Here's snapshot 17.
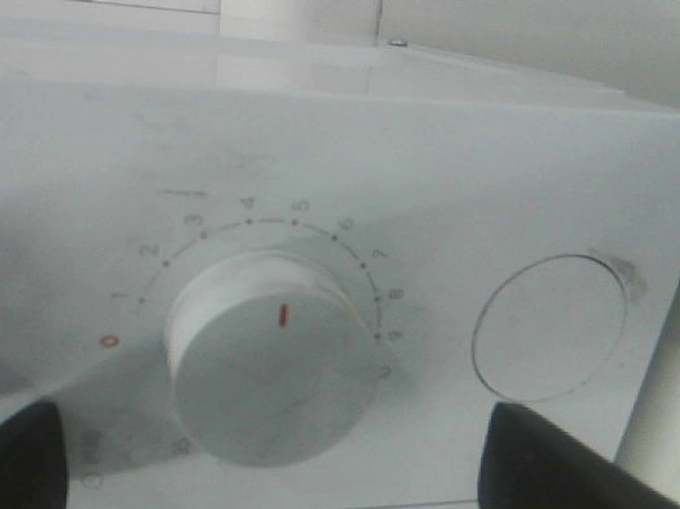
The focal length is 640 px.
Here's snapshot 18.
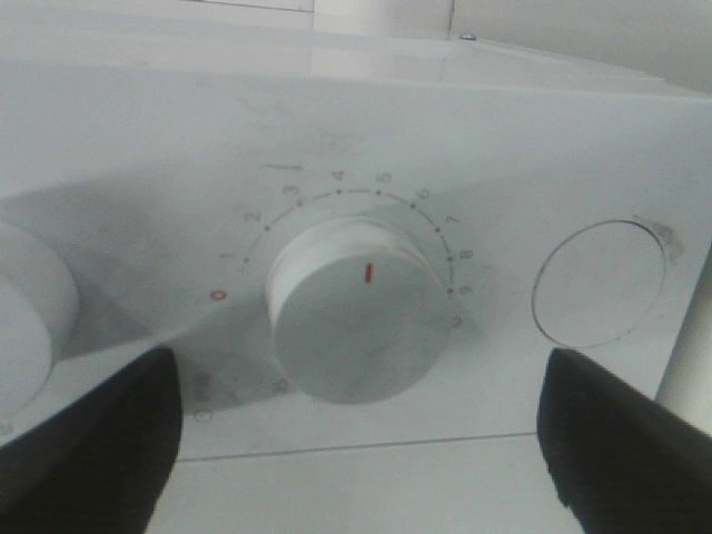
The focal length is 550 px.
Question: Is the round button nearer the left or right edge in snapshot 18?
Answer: right

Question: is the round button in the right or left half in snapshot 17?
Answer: right

